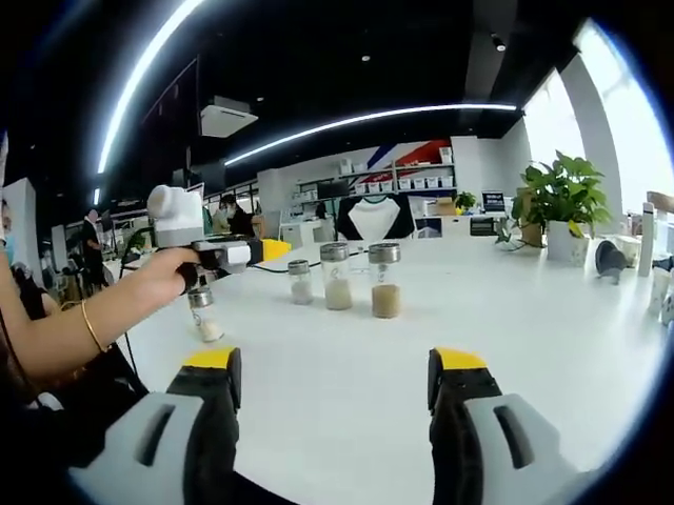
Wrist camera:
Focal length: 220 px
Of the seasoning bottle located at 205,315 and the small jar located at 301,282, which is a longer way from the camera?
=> small jar
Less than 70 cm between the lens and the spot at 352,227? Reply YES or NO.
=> NO
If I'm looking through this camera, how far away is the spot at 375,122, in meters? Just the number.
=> 4.16
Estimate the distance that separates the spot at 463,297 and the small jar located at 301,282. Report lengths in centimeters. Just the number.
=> 34
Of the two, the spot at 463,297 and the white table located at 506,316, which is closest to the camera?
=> white table located at 506,316
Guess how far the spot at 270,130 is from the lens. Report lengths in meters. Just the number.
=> 3.78
